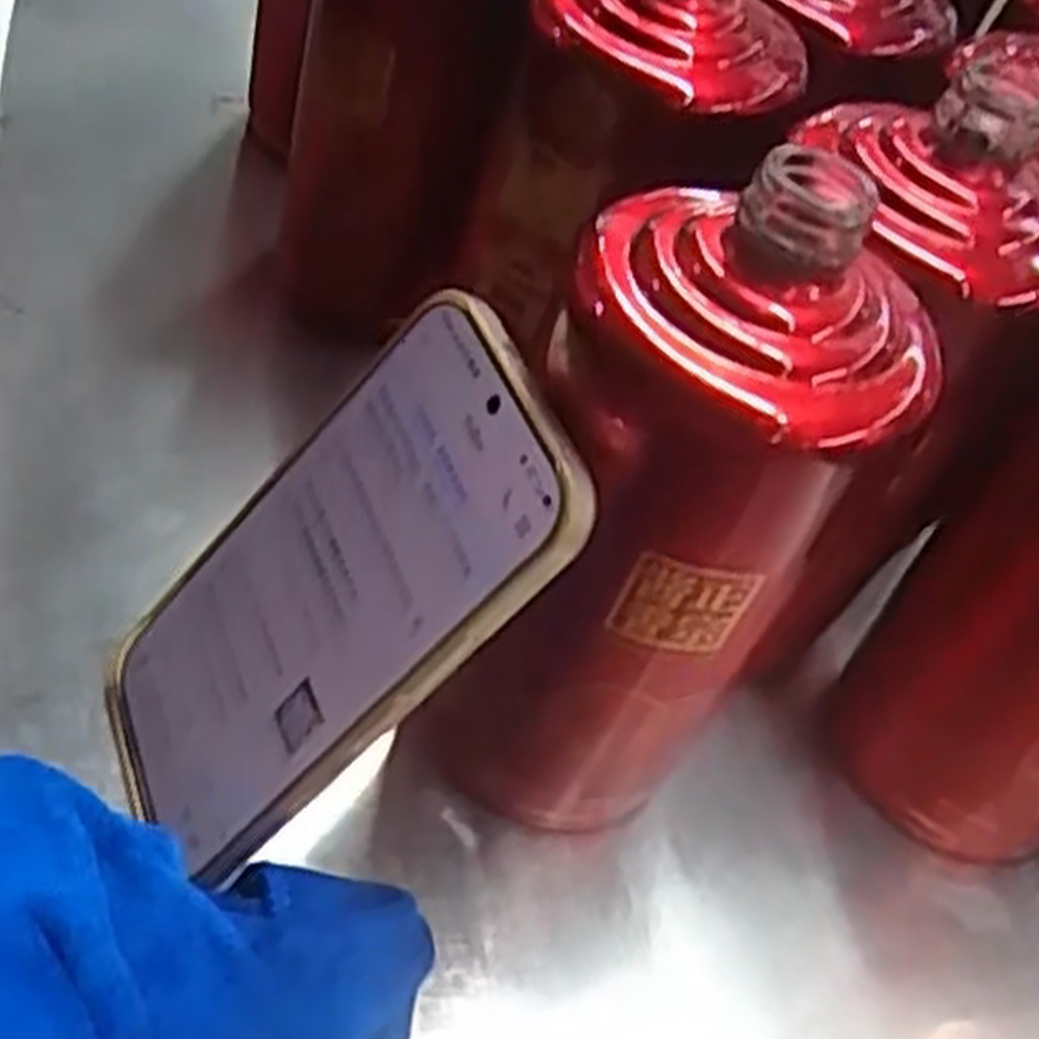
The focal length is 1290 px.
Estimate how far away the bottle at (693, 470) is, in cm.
32.4
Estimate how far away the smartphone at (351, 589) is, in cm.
32.1
